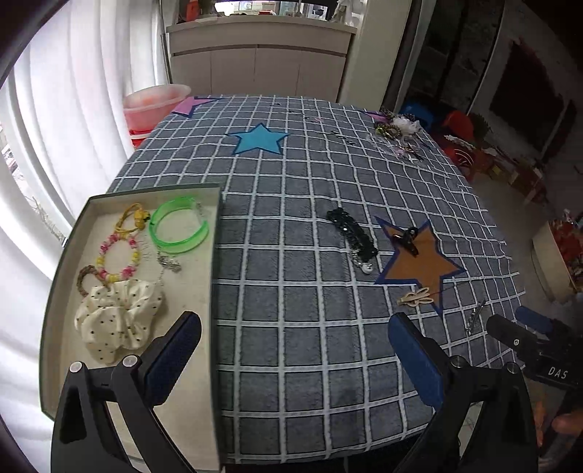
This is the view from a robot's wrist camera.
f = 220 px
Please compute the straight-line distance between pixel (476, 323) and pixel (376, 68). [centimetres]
I'd say 149.6 centimetres.
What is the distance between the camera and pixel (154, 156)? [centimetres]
I'd say 32.8 centimetres.
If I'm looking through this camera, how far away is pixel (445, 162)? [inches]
I'd estimate 18.5 inches.
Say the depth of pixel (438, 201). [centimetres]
About 35.3 centimetres.
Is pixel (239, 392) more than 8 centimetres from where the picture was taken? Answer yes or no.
yes
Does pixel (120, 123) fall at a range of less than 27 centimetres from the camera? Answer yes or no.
no
